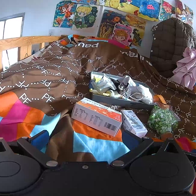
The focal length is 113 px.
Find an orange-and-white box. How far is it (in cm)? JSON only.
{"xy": [98, 117], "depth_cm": 28.0}
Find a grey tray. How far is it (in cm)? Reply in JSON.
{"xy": [114, 102], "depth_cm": 41.9}
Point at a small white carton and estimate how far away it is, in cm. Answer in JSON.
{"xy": [134, 122], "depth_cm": 33.8}
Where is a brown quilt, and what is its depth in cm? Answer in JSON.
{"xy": [53, 78], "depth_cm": 37.4}
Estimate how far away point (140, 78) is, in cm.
69.5
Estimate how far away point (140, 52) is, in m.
1.150
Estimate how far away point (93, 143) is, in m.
0.244
